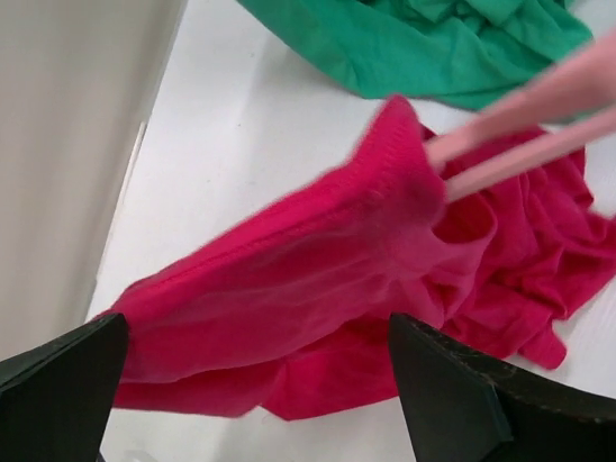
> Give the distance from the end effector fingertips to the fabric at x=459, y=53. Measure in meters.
Looks like 0.360 m.
